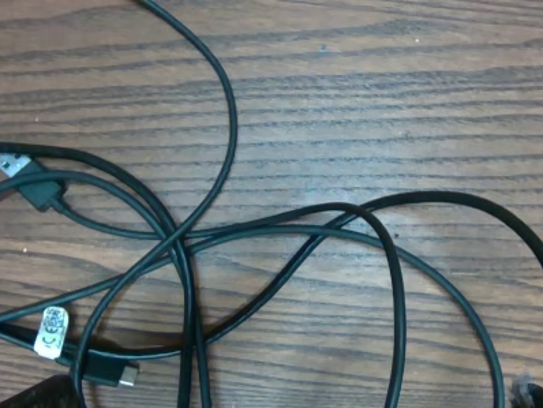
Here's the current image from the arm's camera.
Should the camera swing left or right to bring the plug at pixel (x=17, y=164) toward the centre of the view? left
To bring the white tag at pixel (x=56, y=318) within the gripper's grasp, should the gripper travel toward the camera image's left side? yes
Would at least one of these be false in the camera view: 'the plug is left of the gripper', 'the gripper is right of the plug'? no
If the image is revealed gradually from the bottom up, which of the white tag at pixel (x=56, y=318) or the plug appears first? the white tag
